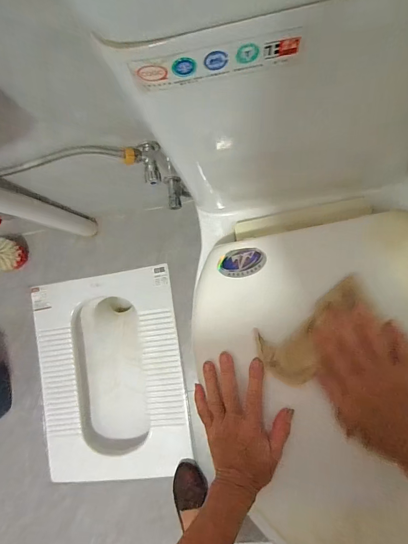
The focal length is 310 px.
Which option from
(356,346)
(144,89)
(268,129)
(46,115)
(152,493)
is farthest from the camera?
(152,493)

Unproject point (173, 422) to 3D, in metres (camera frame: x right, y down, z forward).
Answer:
(-0.088, 0.430, 0.881)

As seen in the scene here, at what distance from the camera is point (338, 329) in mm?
361

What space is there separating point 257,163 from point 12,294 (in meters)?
0.891

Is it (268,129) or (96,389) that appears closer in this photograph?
(268,129)

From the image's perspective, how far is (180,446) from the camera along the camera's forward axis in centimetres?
88.8

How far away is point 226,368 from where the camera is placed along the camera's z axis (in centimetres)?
39.6

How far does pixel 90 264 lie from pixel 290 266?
665mm

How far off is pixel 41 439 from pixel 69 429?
141 mm

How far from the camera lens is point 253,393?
381 mm

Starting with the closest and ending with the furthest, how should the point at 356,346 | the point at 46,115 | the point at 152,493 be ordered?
the point at 356,346 → the point at 46,115 → the point at 152,493

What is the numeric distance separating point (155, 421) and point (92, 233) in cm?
57.8

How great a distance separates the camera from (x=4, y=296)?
3.138 feet

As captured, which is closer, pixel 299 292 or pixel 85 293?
pixel 299 292

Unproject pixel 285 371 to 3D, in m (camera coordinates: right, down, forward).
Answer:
(0.097, 0.120, 0.370)

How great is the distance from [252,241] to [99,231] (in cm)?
62.1

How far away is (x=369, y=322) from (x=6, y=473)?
1147 millimetres

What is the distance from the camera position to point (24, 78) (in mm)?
412

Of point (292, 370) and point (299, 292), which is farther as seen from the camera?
point (299, 292)

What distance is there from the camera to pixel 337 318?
0.365 m

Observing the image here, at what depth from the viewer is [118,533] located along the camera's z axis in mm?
924

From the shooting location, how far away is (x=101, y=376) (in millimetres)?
994

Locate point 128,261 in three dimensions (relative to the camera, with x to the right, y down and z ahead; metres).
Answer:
(-0.226, -0.033, 0.921)
